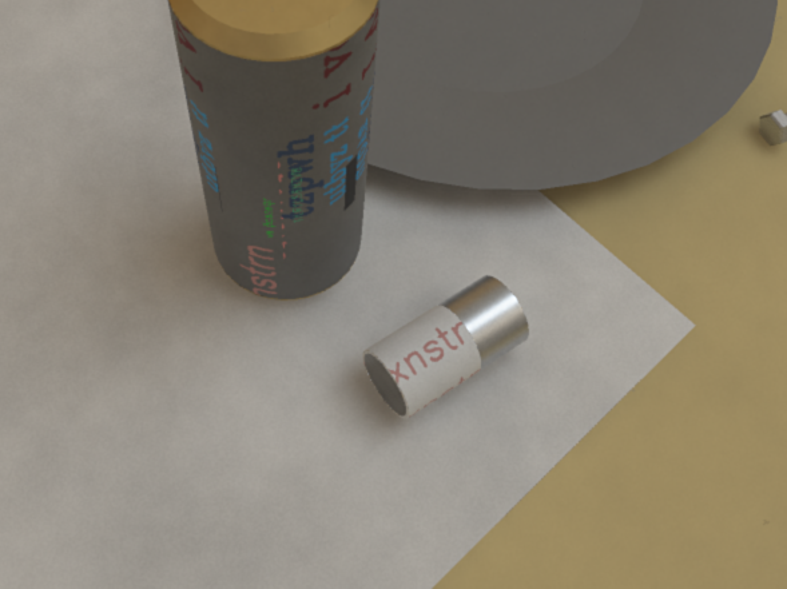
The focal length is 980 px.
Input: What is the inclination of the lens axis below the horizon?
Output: 63 deg
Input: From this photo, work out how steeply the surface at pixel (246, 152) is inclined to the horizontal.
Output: 90 deg
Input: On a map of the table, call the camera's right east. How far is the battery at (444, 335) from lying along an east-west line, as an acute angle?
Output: 36 deg
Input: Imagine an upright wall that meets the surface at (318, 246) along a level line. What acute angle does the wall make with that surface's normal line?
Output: 90 deg
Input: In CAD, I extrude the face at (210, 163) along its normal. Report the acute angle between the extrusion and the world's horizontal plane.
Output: 0 deg
